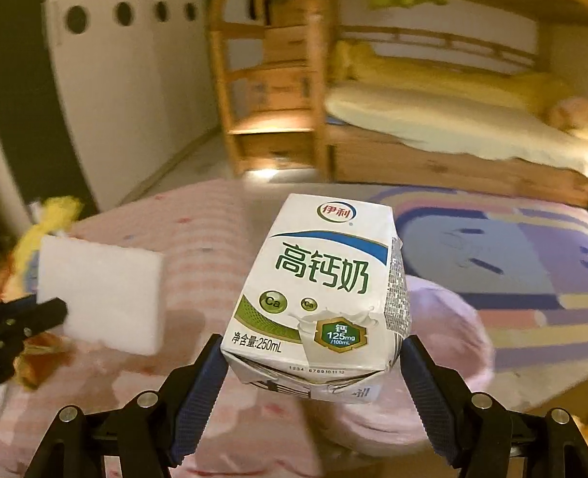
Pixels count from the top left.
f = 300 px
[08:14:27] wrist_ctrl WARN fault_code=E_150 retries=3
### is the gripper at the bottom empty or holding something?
It's holding a carton between its two black fingers.

### dist the milk carton near column 319, row 294 to the surface at column 468, row 220? Report lengths in centimetres. No need to be exact.
115 centimetres.

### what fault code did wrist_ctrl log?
E_150

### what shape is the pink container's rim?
round

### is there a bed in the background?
yes, there is

### If I'm looking through this camera, how far away is the surface at column 310, row 321? Report lengths in centimetres. No need to be exact.
12 centimetres.

### Estimate the true distance between the surface at column 157, row 97 and the surface at column 426, row 111. Report lengths in centimetres. No need to be exact.
154 centimetres.

